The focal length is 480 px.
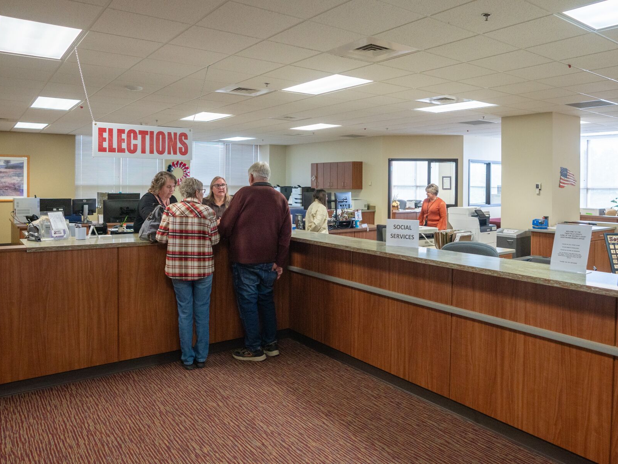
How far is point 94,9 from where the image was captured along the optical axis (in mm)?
3320

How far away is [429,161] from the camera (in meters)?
11.5

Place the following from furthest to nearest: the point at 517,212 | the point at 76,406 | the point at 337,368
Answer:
the point at 517,212 → the point at 337,368 → the point at 76,406

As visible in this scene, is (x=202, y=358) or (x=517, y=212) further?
(x=517, y=212)

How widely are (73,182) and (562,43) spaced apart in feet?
36.1

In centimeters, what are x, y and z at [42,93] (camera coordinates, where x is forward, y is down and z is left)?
(624, -183, 351)

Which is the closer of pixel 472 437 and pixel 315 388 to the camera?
pixel 472 437

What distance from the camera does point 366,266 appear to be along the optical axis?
348 centimetres

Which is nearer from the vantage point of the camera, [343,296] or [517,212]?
[343,296]

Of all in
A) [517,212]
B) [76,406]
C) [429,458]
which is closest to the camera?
[429,458]

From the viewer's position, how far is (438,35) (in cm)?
388

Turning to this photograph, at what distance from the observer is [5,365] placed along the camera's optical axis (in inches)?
123

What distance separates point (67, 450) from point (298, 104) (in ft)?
18.7

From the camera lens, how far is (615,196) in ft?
41.2

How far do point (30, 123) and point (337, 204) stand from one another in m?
6.29

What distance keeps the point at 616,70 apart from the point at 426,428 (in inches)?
170

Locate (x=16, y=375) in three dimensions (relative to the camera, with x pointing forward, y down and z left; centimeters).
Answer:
(317, 97, 196)

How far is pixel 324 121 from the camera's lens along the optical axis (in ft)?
29.8

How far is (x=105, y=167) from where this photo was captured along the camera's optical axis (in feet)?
40.1

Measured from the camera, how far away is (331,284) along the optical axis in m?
3.85

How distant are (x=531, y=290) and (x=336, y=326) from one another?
5.53 ft

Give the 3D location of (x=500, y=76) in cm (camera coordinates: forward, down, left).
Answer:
(527, -172, -211)

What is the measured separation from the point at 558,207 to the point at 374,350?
20.1 ft
